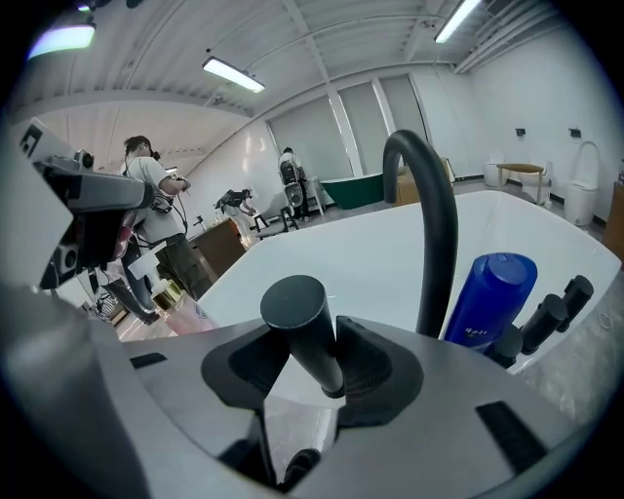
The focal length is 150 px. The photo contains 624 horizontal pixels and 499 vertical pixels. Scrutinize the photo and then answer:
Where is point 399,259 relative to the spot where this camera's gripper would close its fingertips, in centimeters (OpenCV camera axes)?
(32.7, 0.0, 39.0)

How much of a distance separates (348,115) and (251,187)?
3.171 m

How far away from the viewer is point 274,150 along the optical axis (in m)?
3.333

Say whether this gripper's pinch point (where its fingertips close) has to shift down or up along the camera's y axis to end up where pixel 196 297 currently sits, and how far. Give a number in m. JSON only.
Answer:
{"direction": "down", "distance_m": 0.317}

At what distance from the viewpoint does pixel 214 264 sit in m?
1.273

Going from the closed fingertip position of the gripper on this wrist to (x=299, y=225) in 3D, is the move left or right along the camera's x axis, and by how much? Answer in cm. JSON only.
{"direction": "left", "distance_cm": 25.0}

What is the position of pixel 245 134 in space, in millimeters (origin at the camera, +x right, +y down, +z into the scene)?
(-1819, -2996, 3248)

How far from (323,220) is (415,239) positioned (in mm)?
2335

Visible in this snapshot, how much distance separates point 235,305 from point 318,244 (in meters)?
0.471

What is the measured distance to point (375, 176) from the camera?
8.233 ft

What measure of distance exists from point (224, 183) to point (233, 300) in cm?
486.6

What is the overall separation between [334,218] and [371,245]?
2.162 metres

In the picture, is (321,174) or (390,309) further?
(321,174)

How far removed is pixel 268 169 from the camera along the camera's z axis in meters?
3.598

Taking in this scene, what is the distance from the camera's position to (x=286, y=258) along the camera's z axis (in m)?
0.734

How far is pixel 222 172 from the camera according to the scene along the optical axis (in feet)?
12.902

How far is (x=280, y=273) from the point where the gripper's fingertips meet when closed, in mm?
573

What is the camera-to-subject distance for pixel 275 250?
805mm

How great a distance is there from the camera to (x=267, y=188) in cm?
386.3

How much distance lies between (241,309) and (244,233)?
352.8 centimetres

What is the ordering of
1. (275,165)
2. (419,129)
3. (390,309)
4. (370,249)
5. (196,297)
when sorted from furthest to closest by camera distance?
(275,165)
(419,129)
(196,297)
(370,249)
(390,309)

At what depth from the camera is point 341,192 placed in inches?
107.49

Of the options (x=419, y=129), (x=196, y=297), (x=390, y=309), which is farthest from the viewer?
(x=419, y=129)

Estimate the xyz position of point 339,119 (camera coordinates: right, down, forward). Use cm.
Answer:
(60.4, -277.2, 263.4)

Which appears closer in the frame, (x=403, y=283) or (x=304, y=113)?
(x=403, y=283)

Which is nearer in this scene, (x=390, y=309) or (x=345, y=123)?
(x=390, y=309)

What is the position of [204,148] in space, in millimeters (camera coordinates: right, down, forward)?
(-3371, -3022, 3498)
